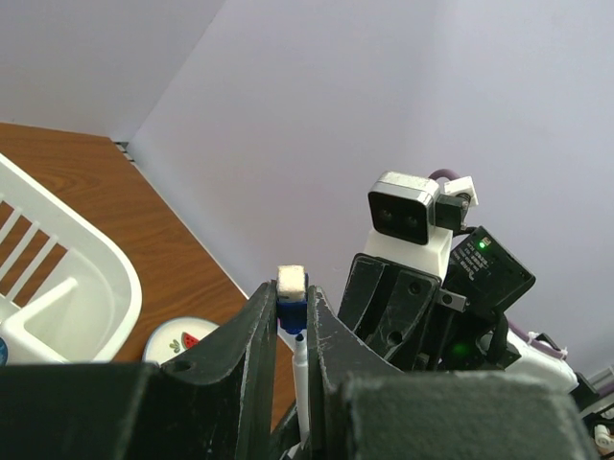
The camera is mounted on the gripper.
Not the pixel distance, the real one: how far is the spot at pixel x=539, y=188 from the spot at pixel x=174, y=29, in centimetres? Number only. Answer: 77.8
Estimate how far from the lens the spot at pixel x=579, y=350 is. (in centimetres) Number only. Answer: 65.9
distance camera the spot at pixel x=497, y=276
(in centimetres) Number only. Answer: 29.8
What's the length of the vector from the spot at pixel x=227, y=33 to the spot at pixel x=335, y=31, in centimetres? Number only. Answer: 24.7
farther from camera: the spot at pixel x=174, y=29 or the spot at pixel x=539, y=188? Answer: spot at pixel x=174, y=29
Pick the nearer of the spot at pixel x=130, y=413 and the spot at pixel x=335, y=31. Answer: spot at pixel x=130, y=413
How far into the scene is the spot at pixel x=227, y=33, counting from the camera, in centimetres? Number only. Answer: 81.7
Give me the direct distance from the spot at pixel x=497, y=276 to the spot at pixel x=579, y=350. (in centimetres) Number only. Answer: 51.7
